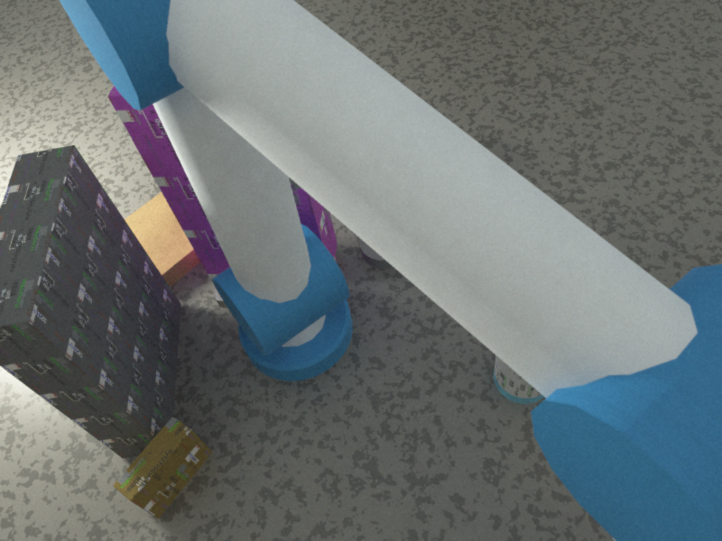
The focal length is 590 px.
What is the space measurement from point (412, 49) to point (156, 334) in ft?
2.262

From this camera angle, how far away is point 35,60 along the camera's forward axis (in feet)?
3.912

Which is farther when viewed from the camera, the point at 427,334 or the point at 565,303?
the point at 427,334

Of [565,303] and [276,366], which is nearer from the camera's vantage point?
[565,303]

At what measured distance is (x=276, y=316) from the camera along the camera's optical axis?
606 millimetres

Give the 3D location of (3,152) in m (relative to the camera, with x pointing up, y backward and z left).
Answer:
(0.205, -1.025, 0.622)

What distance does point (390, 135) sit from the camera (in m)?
0.287

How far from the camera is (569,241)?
0.893 ft

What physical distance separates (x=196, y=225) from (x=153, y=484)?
0.293m

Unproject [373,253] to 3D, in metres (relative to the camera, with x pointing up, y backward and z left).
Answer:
(0.022, -0.770, -0.016)

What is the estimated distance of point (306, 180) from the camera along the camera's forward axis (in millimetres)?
315

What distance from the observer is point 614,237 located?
0.762 m

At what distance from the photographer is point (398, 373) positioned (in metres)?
0.685

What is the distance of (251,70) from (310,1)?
99.9cm

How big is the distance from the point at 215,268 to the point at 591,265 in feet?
1.936

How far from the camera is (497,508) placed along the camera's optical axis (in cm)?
58.6

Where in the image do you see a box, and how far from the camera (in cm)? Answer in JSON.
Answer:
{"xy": [163, 468], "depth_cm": 58.9}

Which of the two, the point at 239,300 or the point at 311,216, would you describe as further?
the point at 311,216
